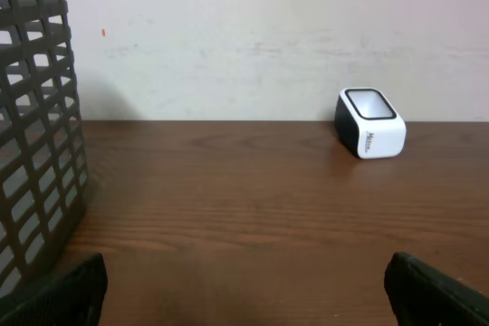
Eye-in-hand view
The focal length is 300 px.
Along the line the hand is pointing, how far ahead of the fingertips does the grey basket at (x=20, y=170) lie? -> about 0.131 m
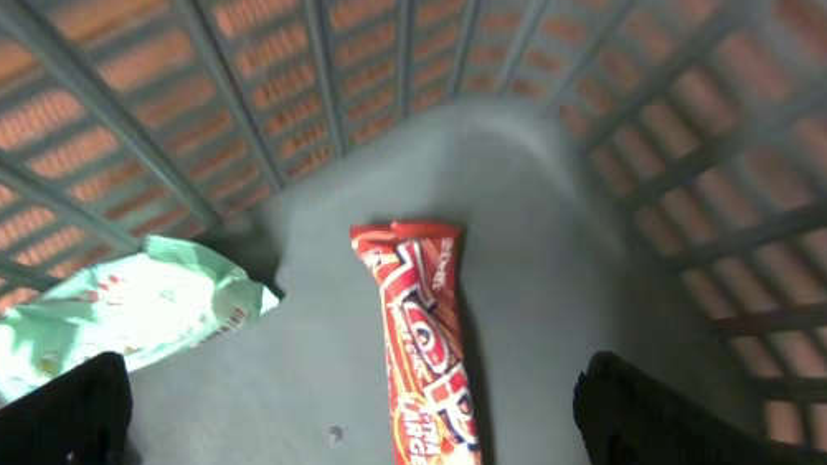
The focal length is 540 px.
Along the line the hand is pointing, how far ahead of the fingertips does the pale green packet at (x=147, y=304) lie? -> about 0.109 m
